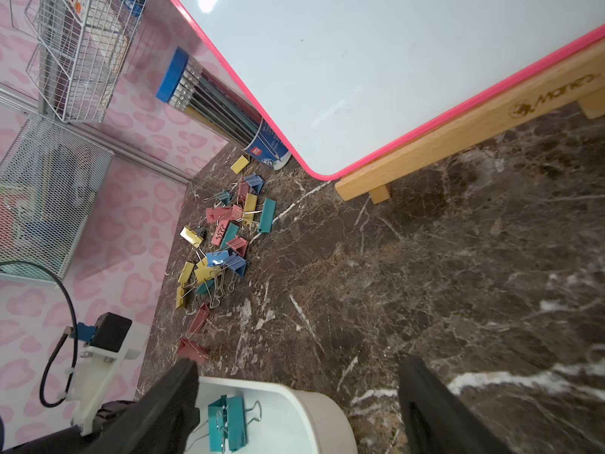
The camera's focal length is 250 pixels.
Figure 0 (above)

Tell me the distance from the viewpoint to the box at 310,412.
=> Maybe 189 mm.
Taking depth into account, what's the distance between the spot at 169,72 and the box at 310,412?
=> They're about 366 mm apart.
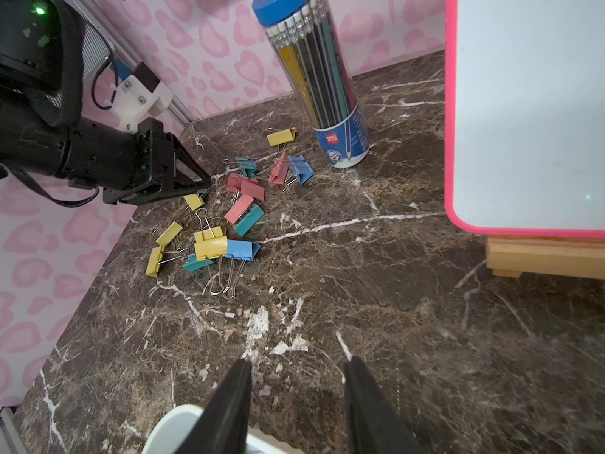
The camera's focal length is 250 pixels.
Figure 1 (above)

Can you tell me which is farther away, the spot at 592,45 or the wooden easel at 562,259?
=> The farther one is the wooden easel at 562,259.
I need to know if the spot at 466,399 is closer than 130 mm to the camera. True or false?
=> false
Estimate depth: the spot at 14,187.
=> I'd estimate 474 mm.
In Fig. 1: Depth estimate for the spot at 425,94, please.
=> About 370 mm.
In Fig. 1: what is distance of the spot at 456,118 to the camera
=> I'd estimate 169 mm.
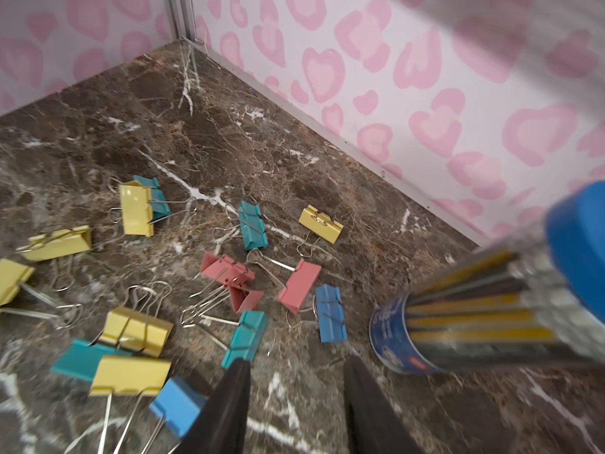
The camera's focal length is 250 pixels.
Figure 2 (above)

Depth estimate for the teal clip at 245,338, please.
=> Somewhere near 232 mm.
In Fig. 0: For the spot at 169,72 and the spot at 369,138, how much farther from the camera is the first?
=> 83 mm, approximately.
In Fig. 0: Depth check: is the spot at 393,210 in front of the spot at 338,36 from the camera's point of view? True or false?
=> false
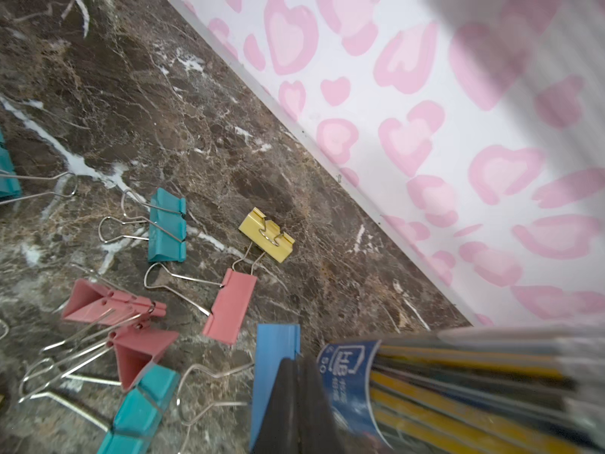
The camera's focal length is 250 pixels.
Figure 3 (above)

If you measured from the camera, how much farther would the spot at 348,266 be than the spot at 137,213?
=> About 86 mm.
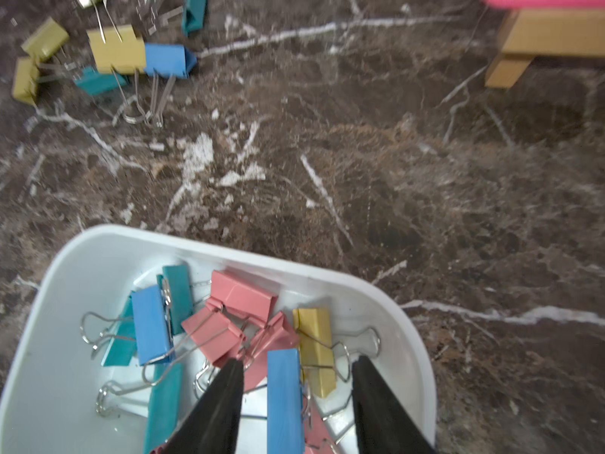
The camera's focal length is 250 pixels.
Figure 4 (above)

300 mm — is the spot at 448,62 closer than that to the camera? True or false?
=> true
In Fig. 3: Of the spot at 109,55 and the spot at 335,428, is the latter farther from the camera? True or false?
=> false
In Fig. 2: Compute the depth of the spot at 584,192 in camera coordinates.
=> I'd say 110 mm.
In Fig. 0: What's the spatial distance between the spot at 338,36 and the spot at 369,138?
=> Looks like 75 mm.
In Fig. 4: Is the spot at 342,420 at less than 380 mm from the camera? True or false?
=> true
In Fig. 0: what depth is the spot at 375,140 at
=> Roughly 220 mm from the viewpoint.
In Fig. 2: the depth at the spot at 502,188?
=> About 332 mm.
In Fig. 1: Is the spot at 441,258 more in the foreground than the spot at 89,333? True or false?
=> true
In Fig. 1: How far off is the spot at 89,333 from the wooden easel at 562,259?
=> About 662 mm apart.
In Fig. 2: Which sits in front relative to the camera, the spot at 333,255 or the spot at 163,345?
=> It looks like the spot at 163,345 is nearer.
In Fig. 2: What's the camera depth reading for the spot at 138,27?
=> About 420 mm.
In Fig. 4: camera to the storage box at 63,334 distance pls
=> Somewhere near 174 mm.
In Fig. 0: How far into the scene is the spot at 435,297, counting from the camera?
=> Depth: 208 mm.
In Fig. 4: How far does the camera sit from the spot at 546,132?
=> About 191 mm from the camera.
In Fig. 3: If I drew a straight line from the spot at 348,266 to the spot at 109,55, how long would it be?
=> Just about 310 mm.
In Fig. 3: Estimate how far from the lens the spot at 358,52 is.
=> Depth: 268 mm.
